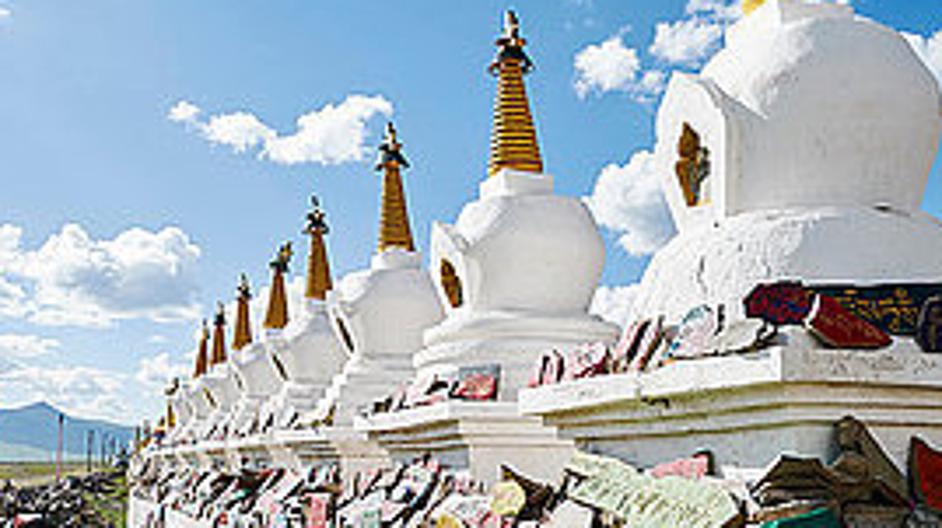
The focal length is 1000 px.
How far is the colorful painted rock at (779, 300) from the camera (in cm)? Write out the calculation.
Edge pixels: (742, 302), (815, 302)
Actual size ≈ 32.0 cm
Apparent size = 815 - 742 = 73 px
Distance = focal length * actual size / apparent size = 1000 * 32.0 / 73 = 438.4 cm
